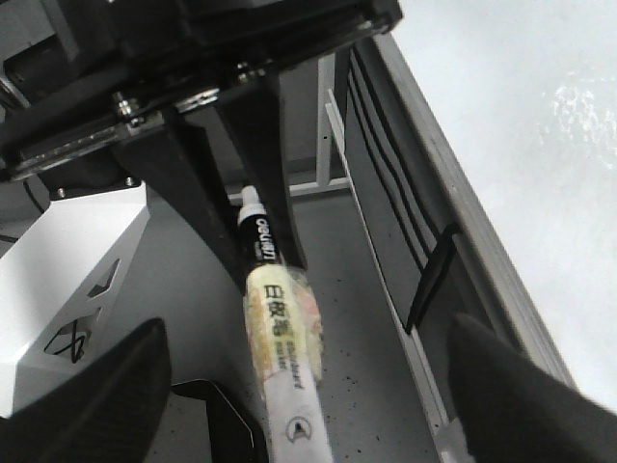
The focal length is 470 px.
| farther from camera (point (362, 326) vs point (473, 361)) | point (362, 326) |
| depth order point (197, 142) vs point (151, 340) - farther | point (197, 142) |
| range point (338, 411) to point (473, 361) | 106.6 centimeters |
